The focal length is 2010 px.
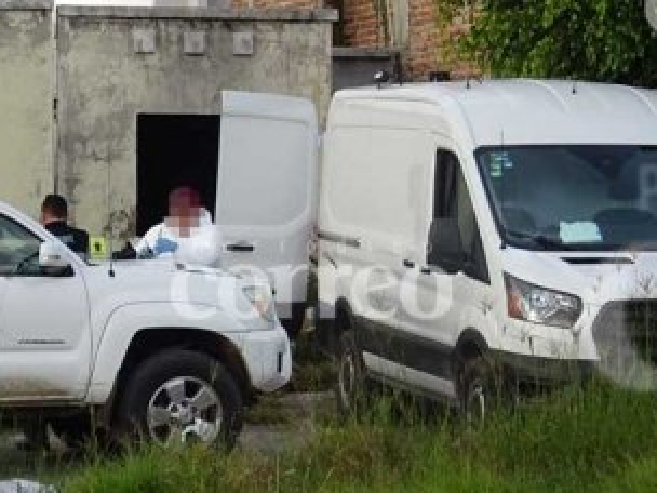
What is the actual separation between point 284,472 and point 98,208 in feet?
34.6

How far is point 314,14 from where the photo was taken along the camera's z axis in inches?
853

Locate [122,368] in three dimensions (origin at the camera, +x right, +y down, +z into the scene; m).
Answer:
(-1.34, 0.79, 12.98)

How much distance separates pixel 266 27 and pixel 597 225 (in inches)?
364

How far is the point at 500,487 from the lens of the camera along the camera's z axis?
10263 millimetres

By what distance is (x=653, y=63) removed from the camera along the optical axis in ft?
54.7

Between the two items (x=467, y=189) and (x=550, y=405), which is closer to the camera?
(x=550, y=405)

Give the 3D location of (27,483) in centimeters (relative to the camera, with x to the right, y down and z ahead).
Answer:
(-160, 125, 1060)

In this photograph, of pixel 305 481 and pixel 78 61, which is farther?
pixel 78 61

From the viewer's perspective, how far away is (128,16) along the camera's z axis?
69.5 feet

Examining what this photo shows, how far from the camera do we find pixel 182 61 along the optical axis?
21.4 meters

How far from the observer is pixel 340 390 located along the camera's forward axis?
1552cm

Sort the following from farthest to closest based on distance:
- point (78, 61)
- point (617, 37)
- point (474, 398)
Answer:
point (78, 61) > point (617, 37) > point (474, 398)

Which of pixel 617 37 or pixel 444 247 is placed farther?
pixel 617 37

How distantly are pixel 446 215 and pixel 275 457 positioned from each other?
2.98 m

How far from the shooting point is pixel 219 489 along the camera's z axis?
1049 centimetres

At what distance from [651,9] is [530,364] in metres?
5.03

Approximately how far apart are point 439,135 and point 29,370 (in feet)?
10.8

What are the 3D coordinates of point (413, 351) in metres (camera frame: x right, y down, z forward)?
(0.60, 0.74, 14.10)

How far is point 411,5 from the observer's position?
24480mm

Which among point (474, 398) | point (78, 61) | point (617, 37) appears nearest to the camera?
point (474, 398)

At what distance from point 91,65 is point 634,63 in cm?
674

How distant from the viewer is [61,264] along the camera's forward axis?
12798 millimetres
